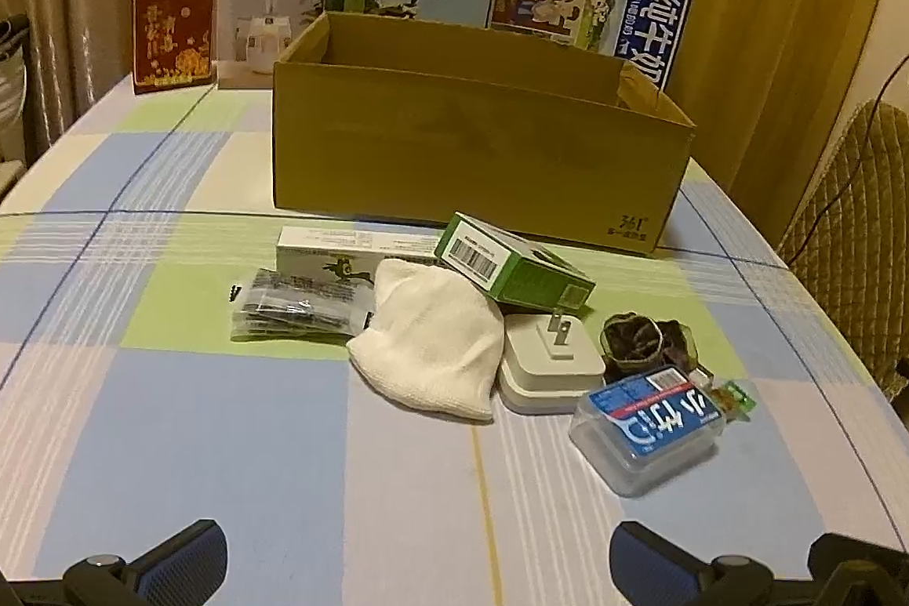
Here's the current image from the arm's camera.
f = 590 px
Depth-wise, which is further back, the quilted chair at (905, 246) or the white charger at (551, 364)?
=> quilted chair
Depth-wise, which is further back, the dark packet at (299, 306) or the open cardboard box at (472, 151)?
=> open cardboard box
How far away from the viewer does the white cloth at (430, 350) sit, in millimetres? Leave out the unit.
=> 328
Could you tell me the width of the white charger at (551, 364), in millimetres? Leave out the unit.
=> 61
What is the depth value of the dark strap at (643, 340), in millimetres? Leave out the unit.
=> 340
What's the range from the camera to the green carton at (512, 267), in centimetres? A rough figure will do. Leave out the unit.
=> 32
